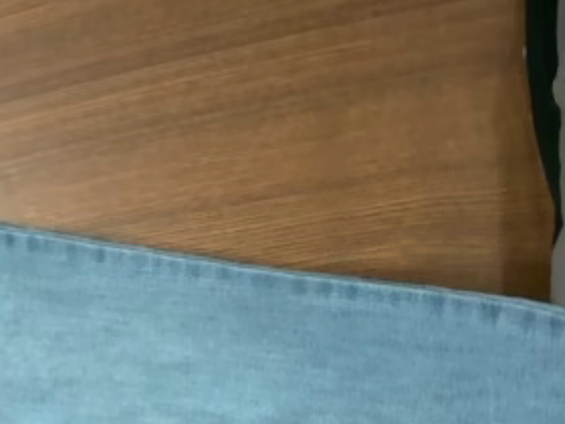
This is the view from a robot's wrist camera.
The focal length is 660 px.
please estimate depth for the surface at (356, 265)
Use cm.
37.7 cm

How far back from the lens is the surface at (412, 255) in cm?
37.5 cm

Tell me the distance from the viewpoint to the surface at (491, 352). Use cm.
34.8 cm

From the viewpoint of this shot, is the surface at (164, 398) under 20 cm away? Answer yes or no.
no

What's the distance to the surface at (450, 299) from the camera position in cm?
36.1 cm

